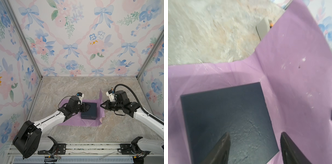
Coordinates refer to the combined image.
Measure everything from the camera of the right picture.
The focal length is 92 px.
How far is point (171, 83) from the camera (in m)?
0.167
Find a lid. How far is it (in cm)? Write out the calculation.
Pixel: (226, 116)
Endpoints: (187, 136), (271, 121)
Size in the image = sqrt((271 - 187)^2 + (136 - 121)^2) = 85 px
Physical size: about 13.1 cm
Distance from the camera = focal length * physical size / size in the image = 92 * 13.1 / 85 = 14.2 cm
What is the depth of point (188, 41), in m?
0.204
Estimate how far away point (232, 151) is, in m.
0.127
